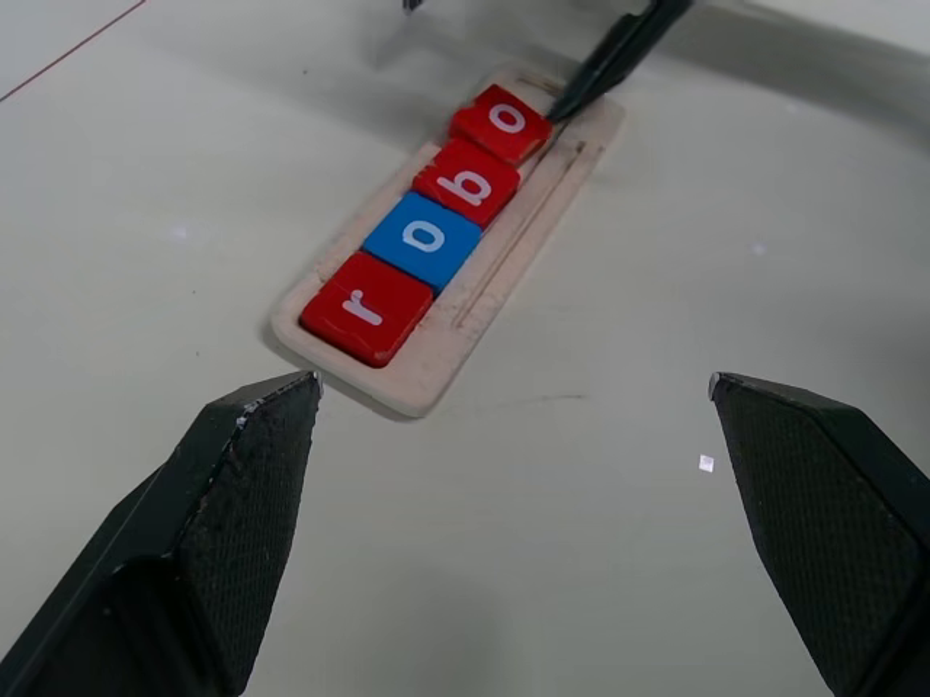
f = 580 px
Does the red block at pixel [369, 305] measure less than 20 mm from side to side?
no
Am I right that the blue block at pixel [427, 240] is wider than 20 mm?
yes
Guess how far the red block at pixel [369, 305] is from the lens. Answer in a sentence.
The estimated depth of the red block at pixel [369, 305] from the camera is 177 mm.
